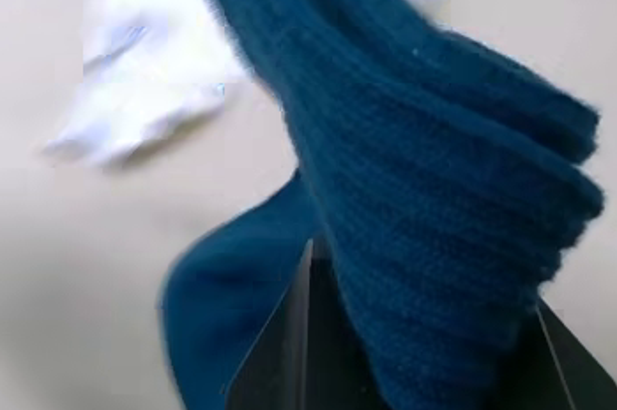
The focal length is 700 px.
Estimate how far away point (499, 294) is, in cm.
6.0
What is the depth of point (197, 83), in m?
0.374
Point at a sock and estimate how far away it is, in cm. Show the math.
Pixel: (449, 189)
Endpoints: (331, 252), (575, 167)
Size in the image = √((575 - 331)² + (252 - 167)²) = 258 px
Real size ≈ 2.3 cm
Depth = focal length · real size / size in the image = 700 · 2.3 / 258 = 6.2 cm
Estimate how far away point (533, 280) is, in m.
0.062
